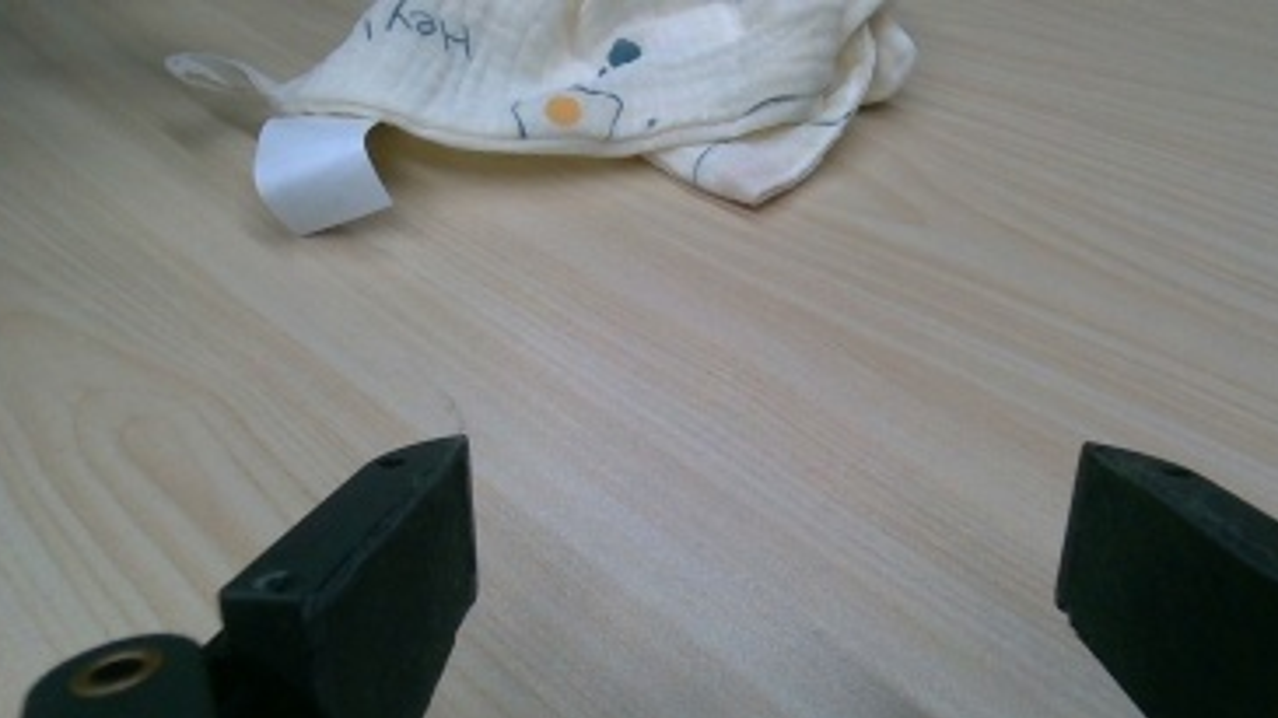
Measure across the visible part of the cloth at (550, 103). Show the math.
Physical span ≈ 18.4 cm
Opposite edges: (264, 122), (900, 81)
Span in pixels = √((900 − 264)² + (122 − 81)²) = 637 px
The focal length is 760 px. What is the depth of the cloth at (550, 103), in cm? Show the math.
Depth = focal length × physical span ÷ span in pixels = 760 × 18.4 ÷ 637 = 22.0 cm
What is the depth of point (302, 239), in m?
0.19
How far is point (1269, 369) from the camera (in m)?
0.17
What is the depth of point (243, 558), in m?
0.14
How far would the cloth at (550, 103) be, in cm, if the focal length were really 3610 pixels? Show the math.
Depth = focal length × physical span ÷ span in pixels = 3610 × 18.4 ÷ 637 = 104.3 cm
